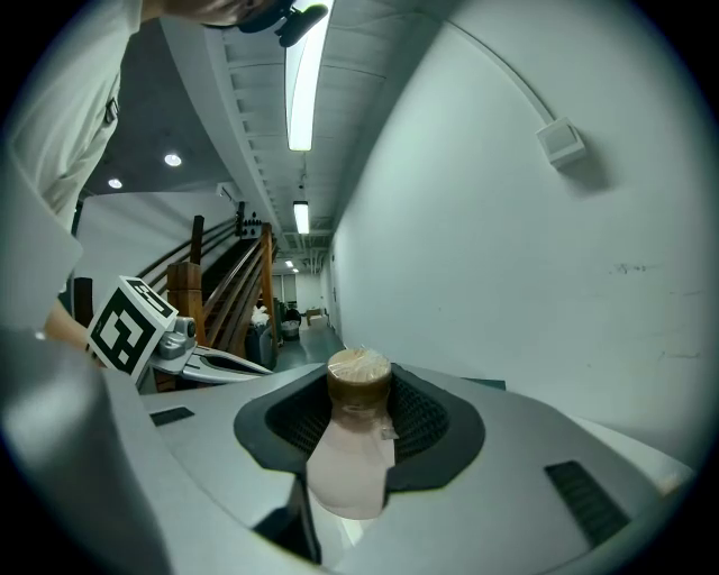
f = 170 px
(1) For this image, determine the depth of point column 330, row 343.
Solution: 361 cm
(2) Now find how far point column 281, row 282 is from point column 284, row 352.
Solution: 192 cm
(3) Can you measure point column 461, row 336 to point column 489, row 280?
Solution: 23 cm
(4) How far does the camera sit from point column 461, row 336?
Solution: 54 cm
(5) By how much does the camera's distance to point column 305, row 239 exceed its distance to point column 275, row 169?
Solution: 218 cm
